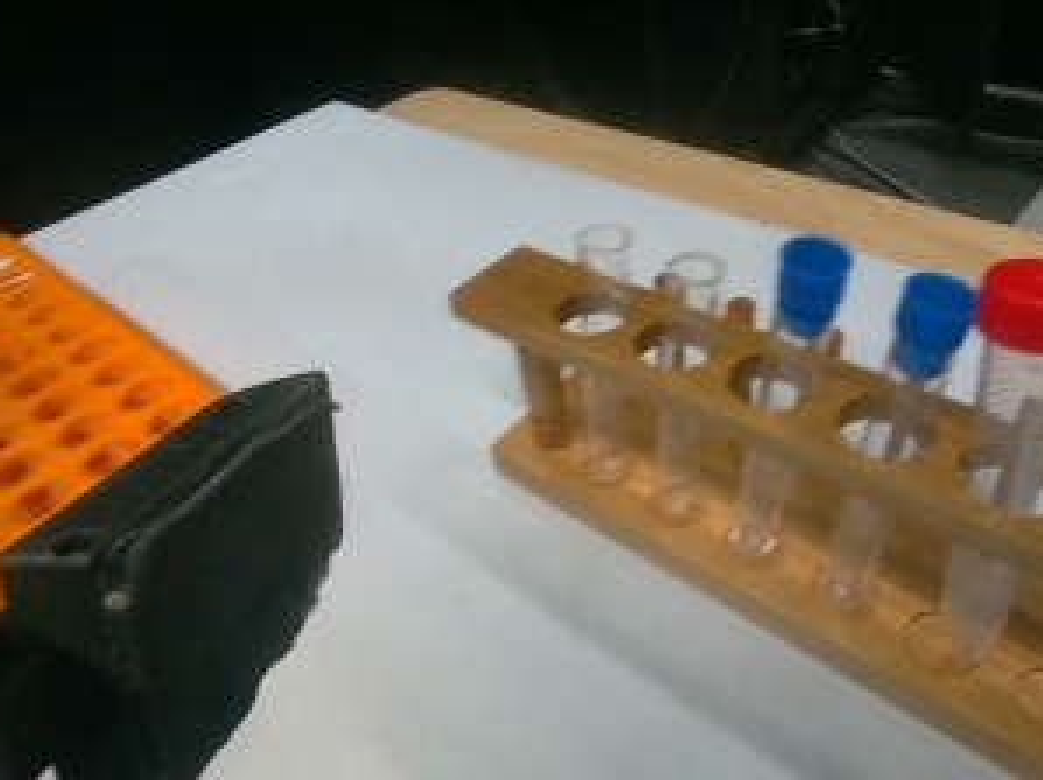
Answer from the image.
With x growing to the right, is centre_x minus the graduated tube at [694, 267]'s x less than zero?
yes
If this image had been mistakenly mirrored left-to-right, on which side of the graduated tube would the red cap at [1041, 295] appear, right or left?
left
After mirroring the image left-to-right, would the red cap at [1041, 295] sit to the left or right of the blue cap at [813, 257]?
left
